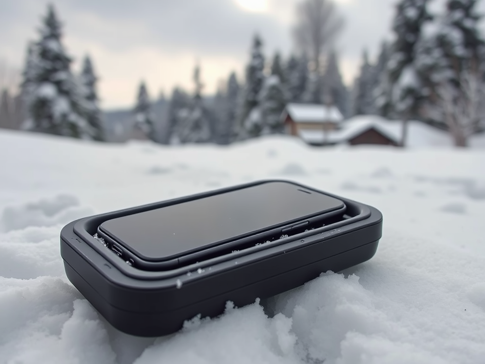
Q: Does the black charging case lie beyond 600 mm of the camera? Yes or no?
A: no
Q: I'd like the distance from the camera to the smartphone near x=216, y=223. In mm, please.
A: Depth: 267 mm.
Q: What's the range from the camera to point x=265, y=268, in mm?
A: I'd estimate 252 mm.
